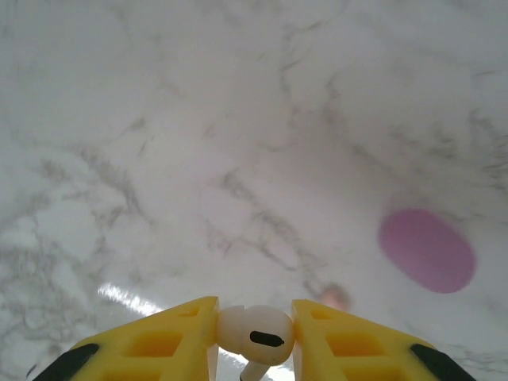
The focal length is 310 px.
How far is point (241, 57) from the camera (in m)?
0.240
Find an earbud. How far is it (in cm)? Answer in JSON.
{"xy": [258, 332], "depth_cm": 8.0}
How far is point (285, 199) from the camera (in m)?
0.229
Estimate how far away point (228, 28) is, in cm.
24.2
